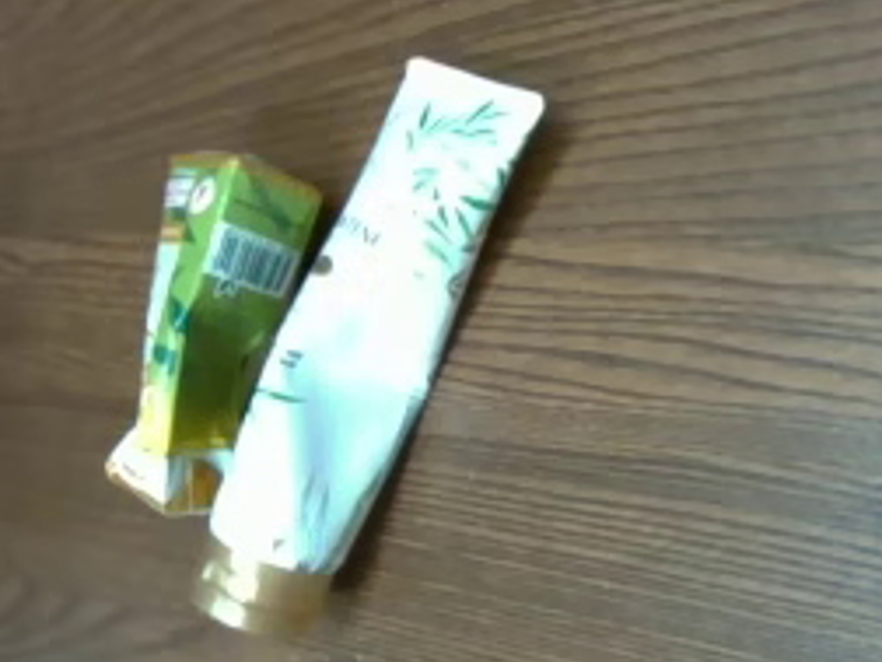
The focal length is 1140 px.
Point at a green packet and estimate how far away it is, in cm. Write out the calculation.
Position in the image: (239, 208)
Edges: (154, 507), (253, 160)
Span in the image = √((253 - 154)² + (507 - 160)²) = 361 px
Actual span ≈ 13.2 cm
Depth = focal length · actual span / span in the image = 1140 · 13.2 / 361 = 41.7 cm
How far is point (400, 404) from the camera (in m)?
0.415
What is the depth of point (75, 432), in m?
0.519
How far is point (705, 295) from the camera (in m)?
0.377
